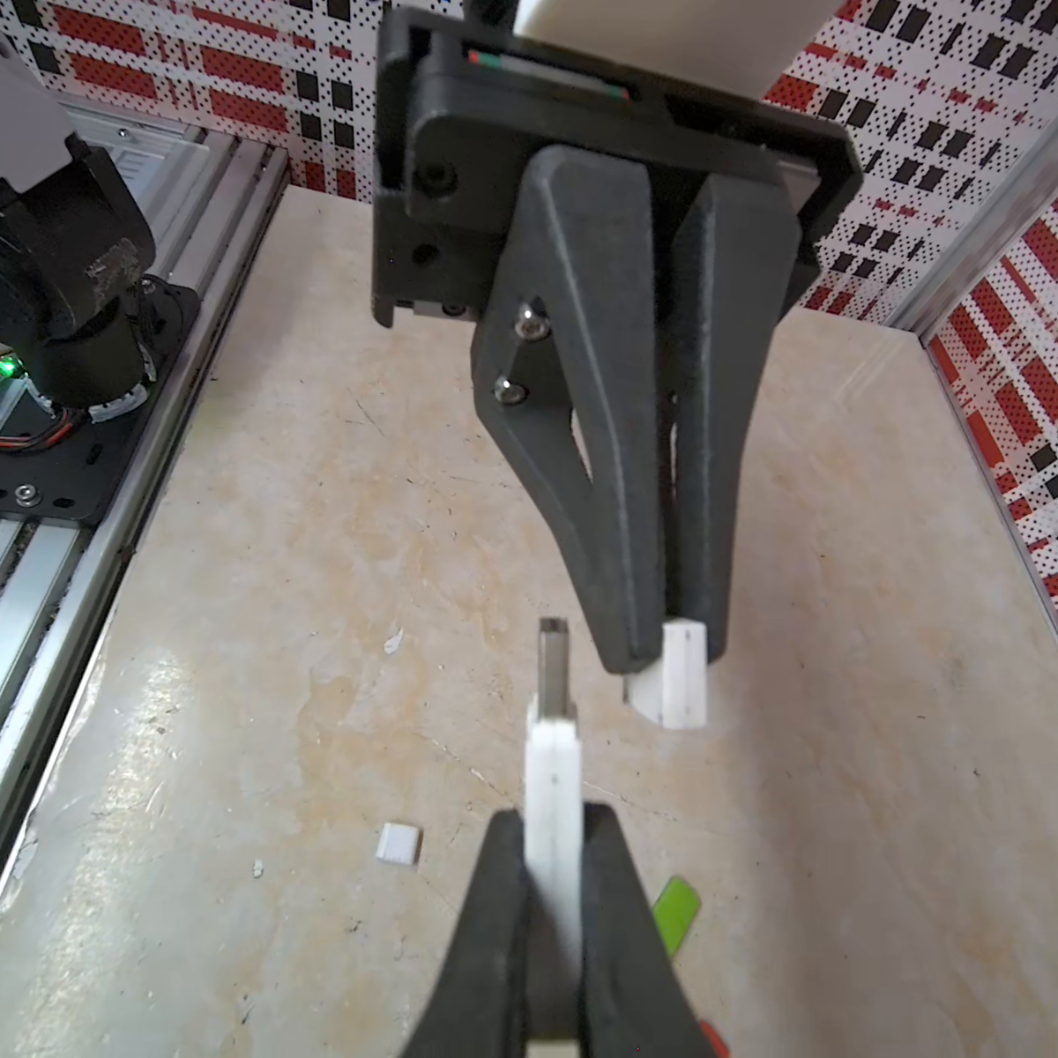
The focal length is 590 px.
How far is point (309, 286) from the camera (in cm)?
50.8
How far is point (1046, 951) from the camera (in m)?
0.372
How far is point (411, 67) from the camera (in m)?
0.099
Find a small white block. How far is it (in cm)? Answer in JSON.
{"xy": [667, 689], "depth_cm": 9.7}
